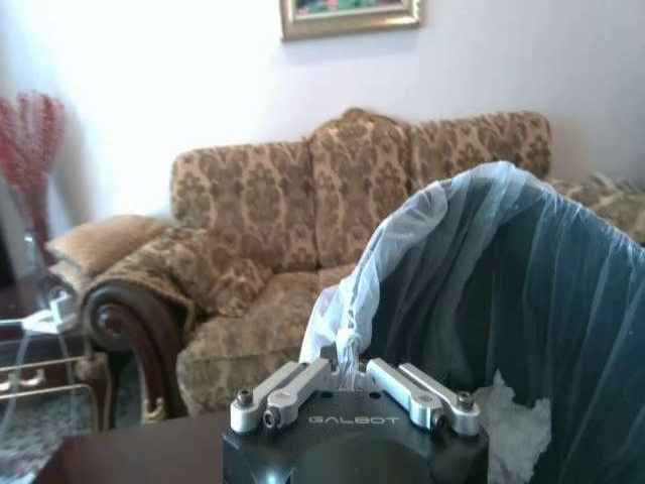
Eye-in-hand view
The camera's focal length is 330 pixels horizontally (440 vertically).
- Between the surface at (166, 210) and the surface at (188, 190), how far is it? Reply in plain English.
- Straight line: 0.43 m.
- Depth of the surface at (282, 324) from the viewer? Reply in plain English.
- That's 1.24 m.
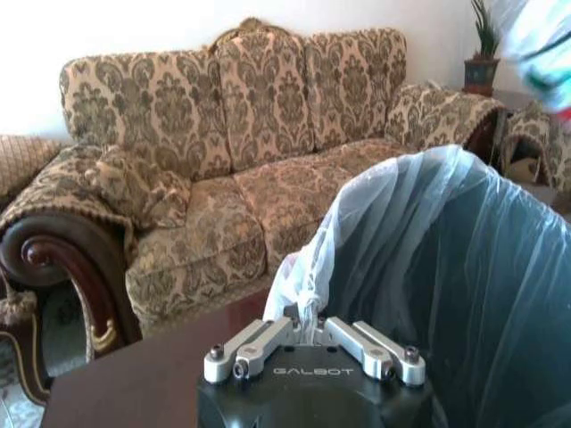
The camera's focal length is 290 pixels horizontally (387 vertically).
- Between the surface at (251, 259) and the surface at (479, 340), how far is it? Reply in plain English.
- Straight line: 0.97 m.
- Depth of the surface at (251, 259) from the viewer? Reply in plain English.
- That's 1.19 m.
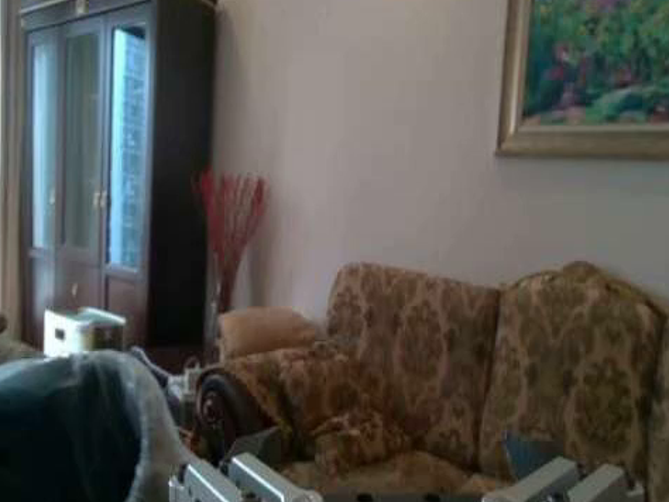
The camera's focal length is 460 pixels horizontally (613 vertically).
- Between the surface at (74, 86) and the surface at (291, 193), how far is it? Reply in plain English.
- Straight line: 1.66 m.
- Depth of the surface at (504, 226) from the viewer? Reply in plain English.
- That's 1.95 m.
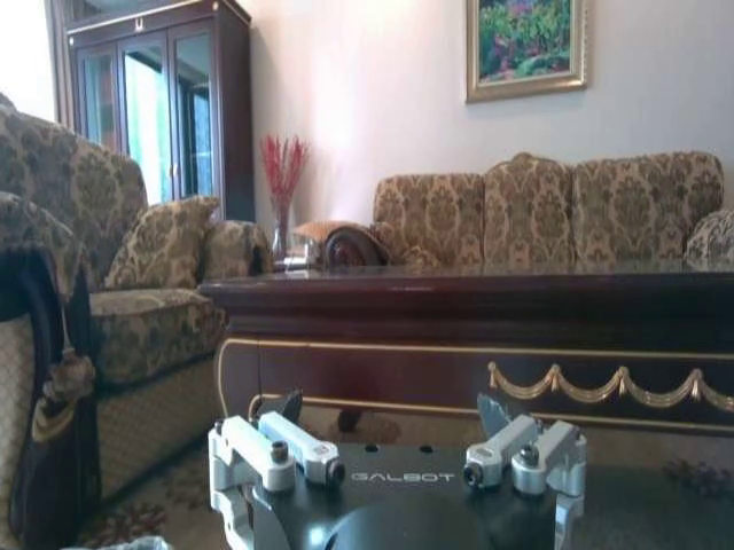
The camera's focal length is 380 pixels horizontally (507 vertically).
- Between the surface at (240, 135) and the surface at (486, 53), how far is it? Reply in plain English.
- Straight line: 1.98 m.
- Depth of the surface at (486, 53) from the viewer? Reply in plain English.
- That's 2.68 m.
